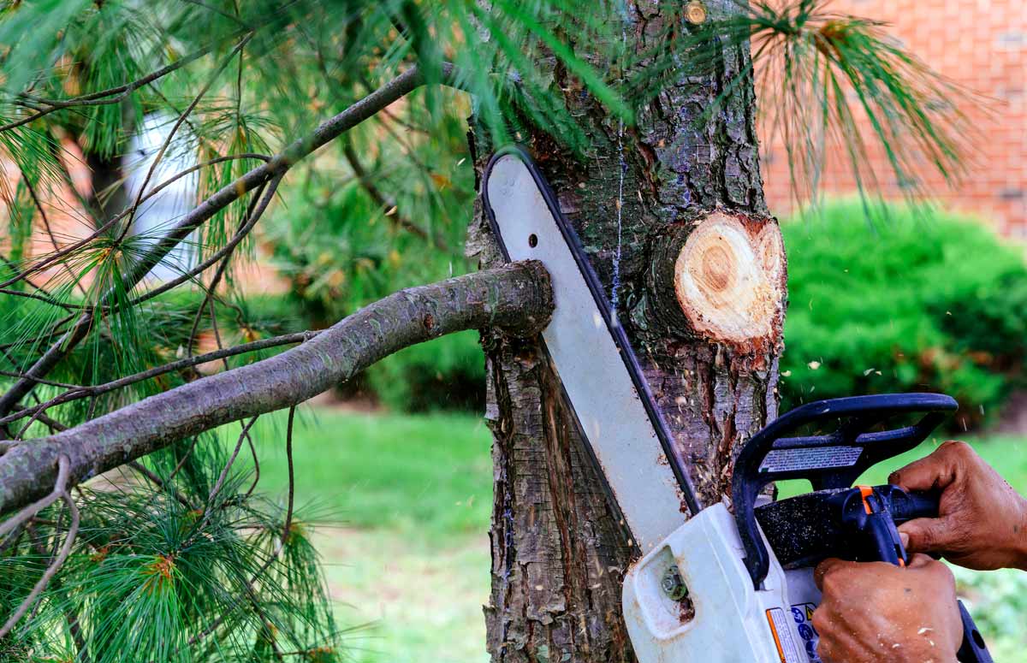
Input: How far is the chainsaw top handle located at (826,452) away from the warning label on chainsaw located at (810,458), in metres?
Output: 0.015
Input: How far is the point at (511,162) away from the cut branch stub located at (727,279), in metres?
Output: 0.199
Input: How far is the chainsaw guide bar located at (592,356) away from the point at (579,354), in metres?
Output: 0.014
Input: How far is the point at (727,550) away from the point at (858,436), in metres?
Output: 0.141
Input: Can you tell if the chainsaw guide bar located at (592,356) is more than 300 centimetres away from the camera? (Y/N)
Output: N
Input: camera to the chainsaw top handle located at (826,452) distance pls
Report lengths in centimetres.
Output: 100.6
